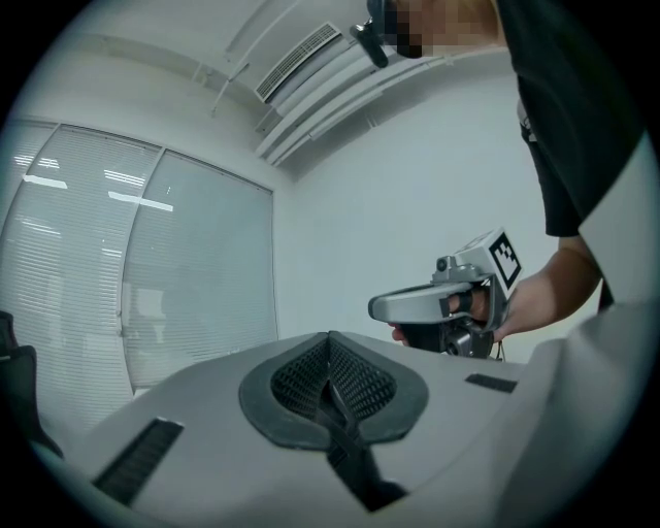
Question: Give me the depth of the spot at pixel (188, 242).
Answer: Approximately 79 cm.

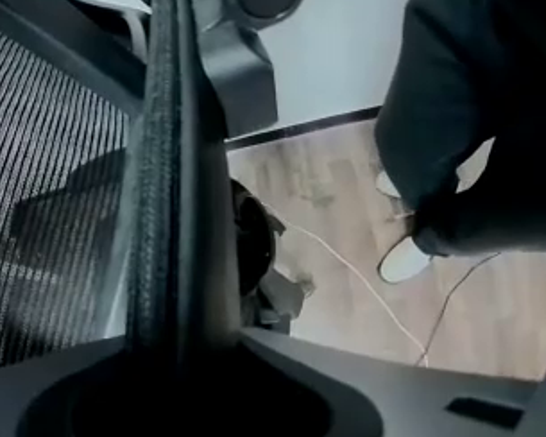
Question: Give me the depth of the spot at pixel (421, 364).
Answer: Approximately 87 cm.

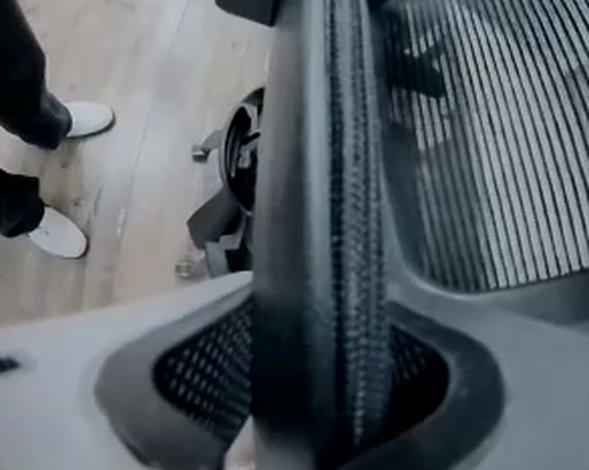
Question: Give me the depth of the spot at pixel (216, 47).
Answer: Approximately 103 cm.

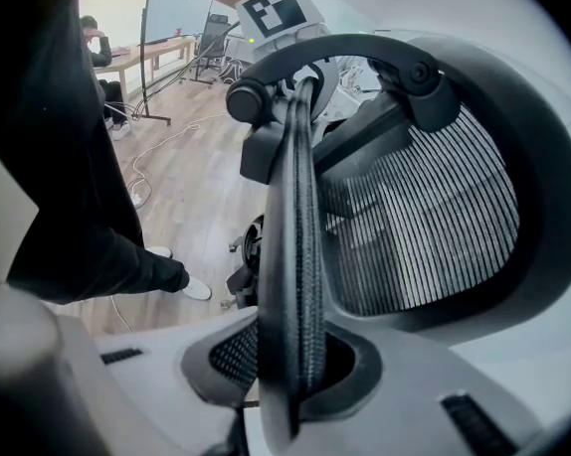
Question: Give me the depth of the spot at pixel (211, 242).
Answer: Approximately 99 cm.

